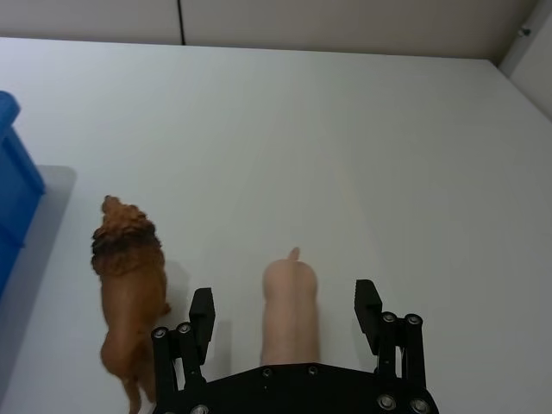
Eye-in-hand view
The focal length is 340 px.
Q: Estimate the true distance between the spot at 329,56 and the brown doll seen at 129,285. Round it. Tell me briefly.
A: It comes to 39 cm.
Q: How distant is the spot at 353,335 from the spot at 277,103? Round it. Tell me briefly.
A: My estimate is 25 cm.
Q: farther from camera: the spot at 329,56 or the brown doll seen at 129,285? Tell me briefly.
A: I'd go with the spot at 329,56.
Q: Tell me the distance from the viewpoint to the spot at 277,103. Round it. Tell me briefly.
A: Depth: 36 cm.
Q: Taking depth into account, what's the distance between the spot at 545,127 and the spot at 271,66? Round it. Tell me briefly.
A: I'd say 32 cm.
Q: Would the spot at 262,383 be farther from the viewpoint than the spot at 353,335?
A: No.
